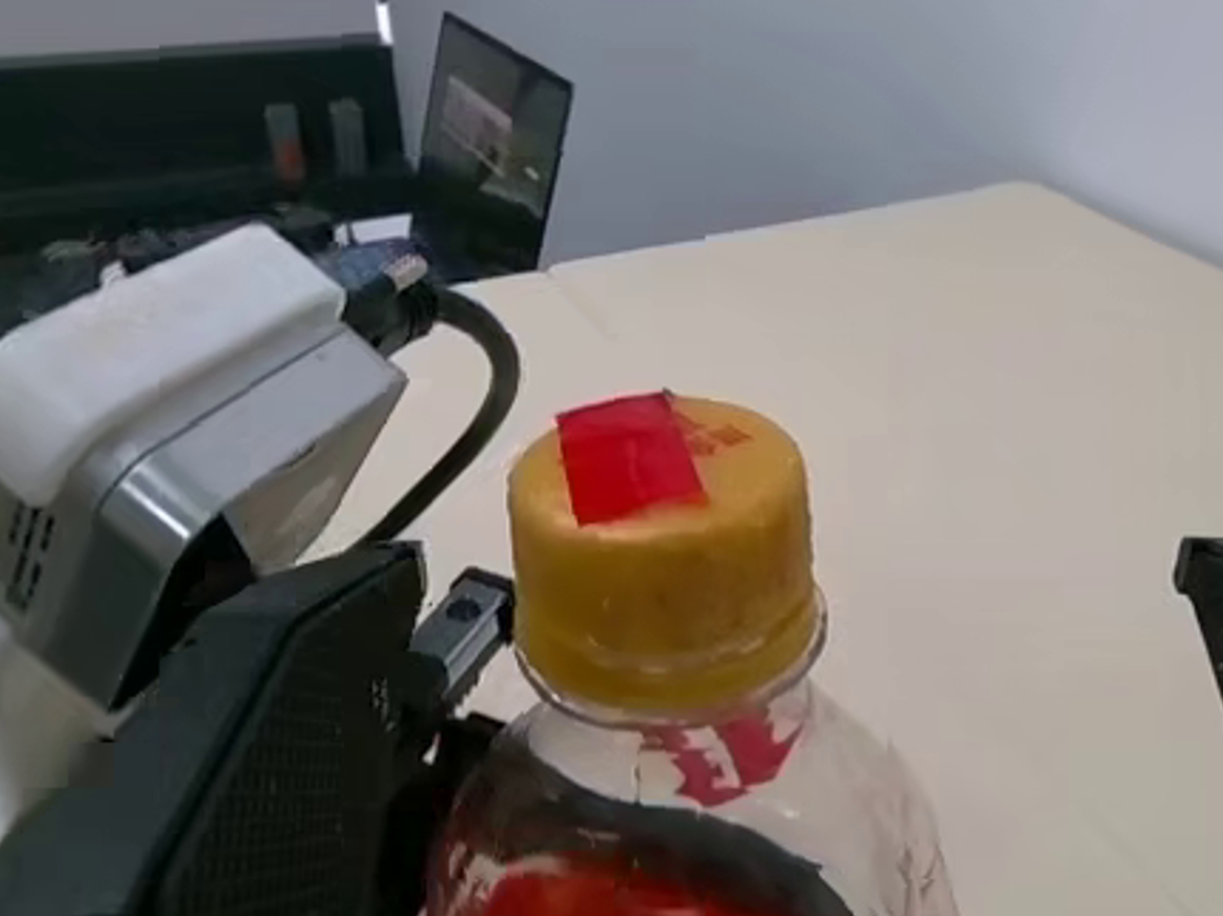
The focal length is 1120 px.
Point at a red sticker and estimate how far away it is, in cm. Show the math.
Position in the image: (627, 456)
Endpoints: (564, 471), (686, 444)
Apparent size = sqrt((686 - 564)^2 + (471 - 444)^2) = 125 px
Physical size ≈ 1.1 cm
Depth = focal length * physical size / apparent size = 1120 * 1.1 / 125 = 9.9 cm
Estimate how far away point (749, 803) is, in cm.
11.2
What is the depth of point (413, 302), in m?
0.163
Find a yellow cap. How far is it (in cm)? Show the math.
Position in the image: (664, 610)
Endpoints: (515, 572), (809, 542)
Apparent size = sqrt((809 - 515)^2 + (572 - 542)^2) = 296 px
Physical size ≈ 2.6 cm
Depth = focal length * physical size / apparent size = 1120 * 2.6 / 296 = 9.8 cm
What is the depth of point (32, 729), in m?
0.134
